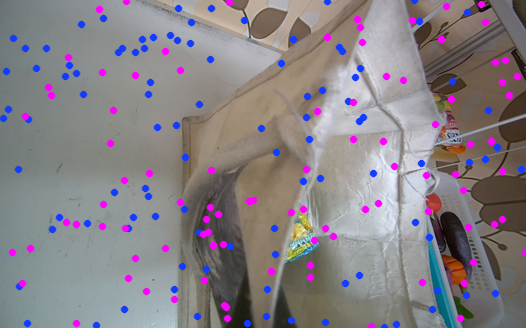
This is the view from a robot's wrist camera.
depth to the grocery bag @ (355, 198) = 27.2 cm.
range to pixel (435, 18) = 53.5 cm.
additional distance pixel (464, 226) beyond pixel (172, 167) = 23.2 cm.
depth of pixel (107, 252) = 24.6 cm.
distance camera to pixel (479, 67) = 61.0 cm.
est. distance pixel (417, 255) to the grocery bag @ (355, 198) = 10.2 cm.
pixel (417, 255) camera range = 24.9 cm.
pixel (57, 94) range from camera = 27.2 cm.
